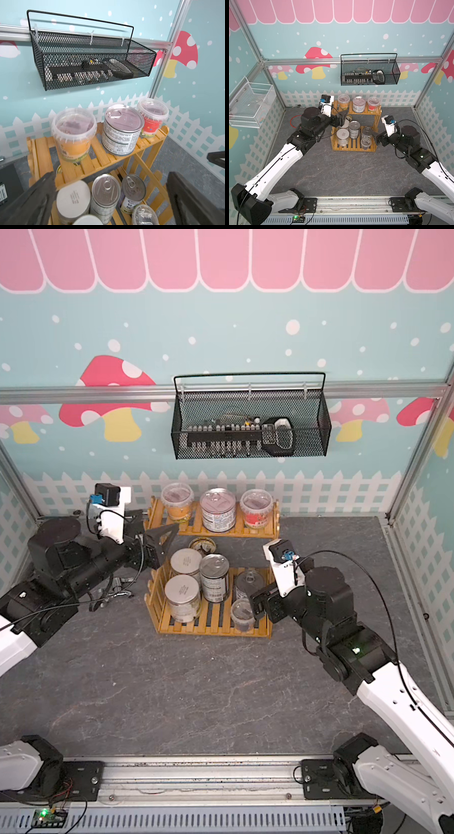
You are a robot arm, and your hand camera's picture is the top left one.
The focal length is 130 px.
the labelled tin located at (120, 130) along-axis offset from the fingertips:
10.8 cm
end effector approach offset of the orange tub located at (73, 134):
9.0 cm
side offset from the fingertips to the orange tub located at (73, 134):
5.5 cm to the left
the labelled tin located at (120, 130) left/right from fingers:
1.8 cm to the right
